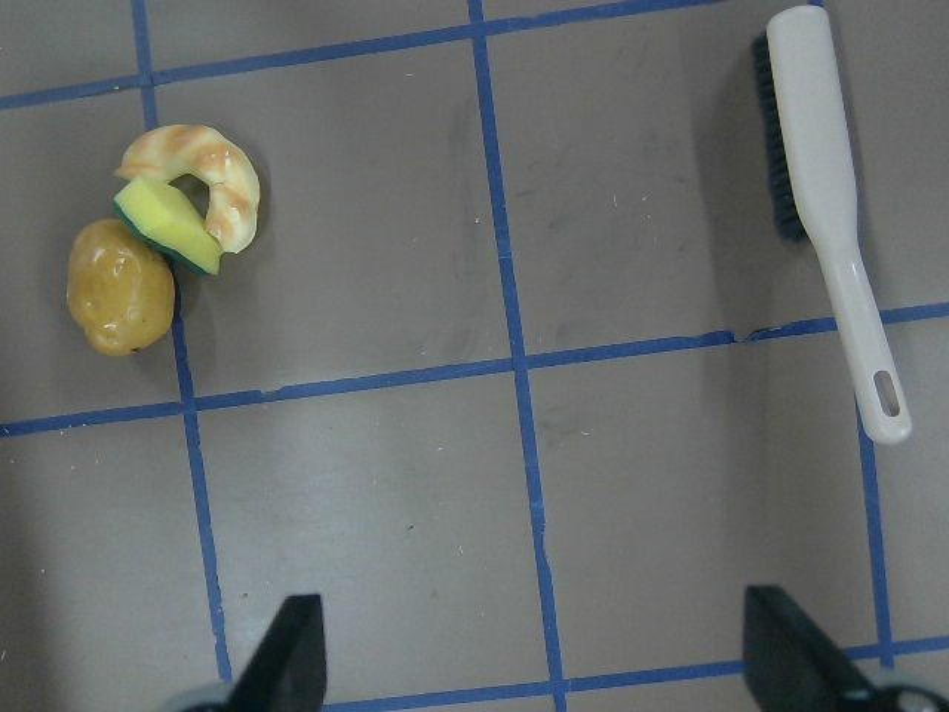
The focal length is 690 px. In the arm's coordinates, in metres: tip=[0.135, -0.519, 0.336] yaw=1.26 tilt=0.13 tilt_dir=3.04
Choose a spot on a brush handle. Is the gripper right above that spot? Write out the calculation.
Brush handle: at (887, 423)
Spot straight below the gripper: (512, 450)
Gap right in the image ≈ 0.218 m
Gap up in the image ≈ 0.020 m
Image right, in the arm's axes = (cos(yaw), sin(yaw)) = (cos(1.26), sin(1.26)) = (0.306, 0.952)
Image up, in the arm's axes = (-sin(yaw), cos(yaw)) = (-0.952, 0.306)
Move = gap right · image right + gap up · image up = 0.218 · (0.306, 0.952) + 0.020 · (-0.952, 0.306) = (0.048, 0.214) m
Goal = tip + move = (0.135, -0.519) + (0.048, 0.214) = (0.183, -0.305) m
Distance to move = √(0.048² + 0.214²) = 0.219 m
Lined up (within 0.02 m)? 0.219 ≥ 0.02, so no
